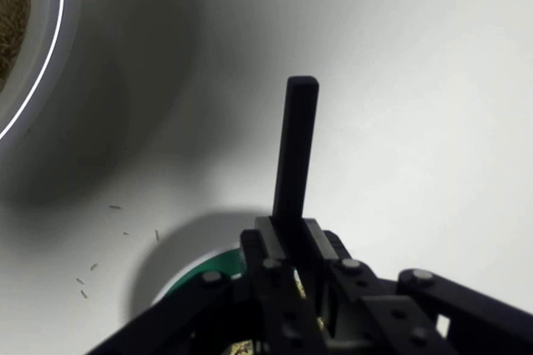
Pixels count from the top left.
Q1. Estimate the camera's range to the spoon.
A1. roughly 158mm

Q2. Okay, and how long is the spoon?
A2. roughly 55mm

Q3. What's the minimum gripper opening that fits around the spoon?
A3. roughly 11mm

